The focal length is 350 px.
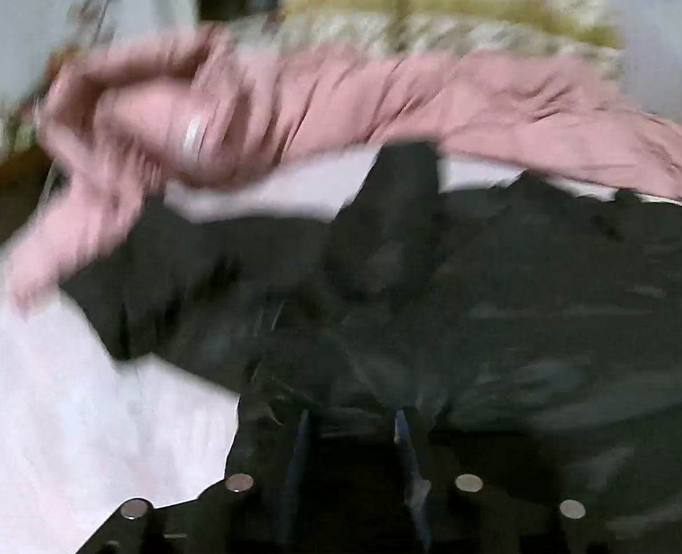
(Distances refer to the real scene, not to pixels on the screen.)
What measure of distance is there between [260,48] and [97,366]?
1.299 metres

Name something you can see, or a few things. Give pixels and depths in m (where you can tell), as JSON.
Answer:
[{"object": "pink bed sheet", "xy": [15, 435]}, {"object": "large black puffer jacket", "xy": [550, 309], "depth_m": 0.170}]

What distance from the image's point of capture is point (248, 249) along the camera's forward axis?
0.243m

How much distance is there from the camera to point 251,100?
43.4cm

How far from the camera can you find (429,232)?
203mm

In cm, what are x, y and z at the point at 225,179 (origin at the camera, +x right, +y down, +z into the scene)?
(-15.2, -13.3, 44.3)

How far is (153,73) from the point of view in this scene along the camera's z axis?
1.163ft

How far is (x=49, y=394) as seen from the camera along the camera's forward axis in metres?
0.168

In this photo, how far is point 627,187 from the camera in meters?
0.393

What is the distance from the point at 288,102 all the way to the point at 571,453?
55.6 cm

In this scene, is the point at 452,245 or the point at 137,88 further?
the point at 137,88

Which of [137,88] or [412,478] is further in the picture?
[137,88]

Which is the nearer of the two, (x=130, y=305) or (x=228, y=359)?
(x=228, y=359)

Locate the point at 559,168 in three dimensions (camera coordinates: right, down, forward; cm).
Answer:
(31.5, -16.9, 42.9)

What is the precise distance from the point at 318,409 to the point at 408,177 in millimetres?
150

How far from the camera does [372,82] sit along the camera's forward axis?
533 millimetres

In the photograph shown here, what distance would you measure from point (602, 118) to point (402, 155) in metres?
0.573

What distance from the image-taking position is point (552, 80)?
573mm
